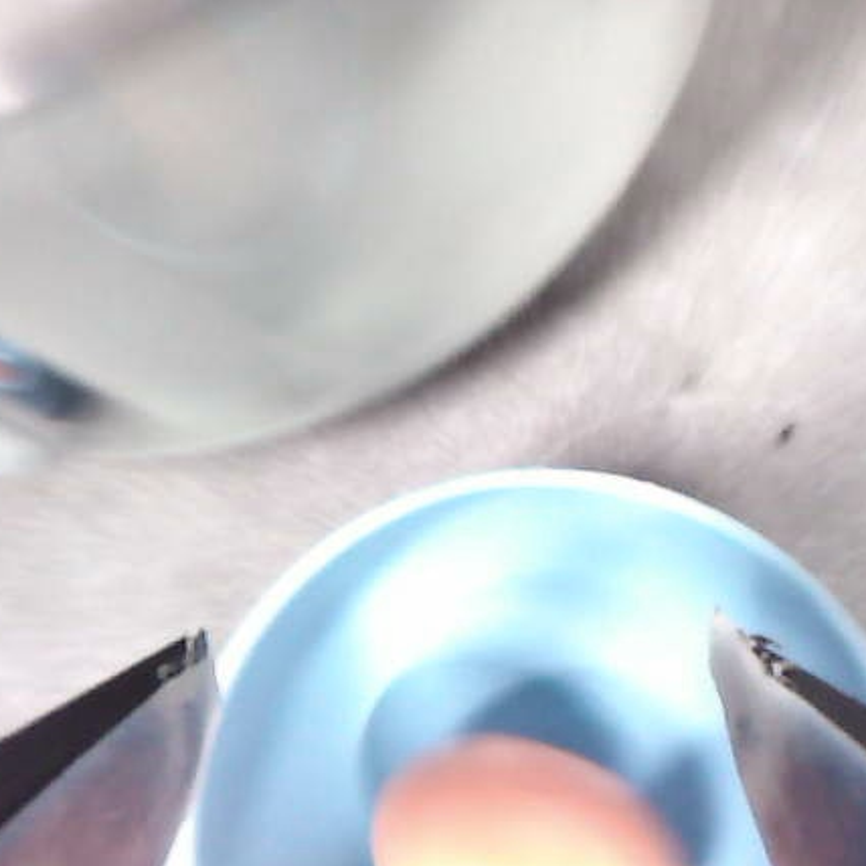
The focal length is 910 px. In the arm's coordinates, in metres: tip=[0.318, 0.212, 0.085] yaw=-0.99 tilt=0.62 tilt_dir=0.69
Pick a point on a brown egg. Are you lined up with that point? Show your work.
Brown egg: at (516, 816)
Going straight down, the gripper lands at: (488, 670)
Gap right in the image ≈ 0.007 m
Gap up in the image ≈ -0.026 m
Image right, in the arm's axes = (cos(yaw), sin(yaw)) = (cos(-0.99), sin(-0.99)) = (0.549, -0.836)
Image up, in the arm's axes = (-sin(yaw), cos(yaw)) = (0.836, 0.549)
Move = gap right * image right + gap up * image up = 0.007 * (0.549, -0.836) + (-0.026) * (0.836, 0.549) = (-0.018, -0.020) m
Target = tip + move = (0.318, 0.212) + (-0.018, -0.020) = (0.300, 0.192) m
Length of the move = sqrt((-0.018)^2 + (-0.020)^2) = 0.027 m
Lined up (within 0.02 m)? 0.027 >= 0.02, so no
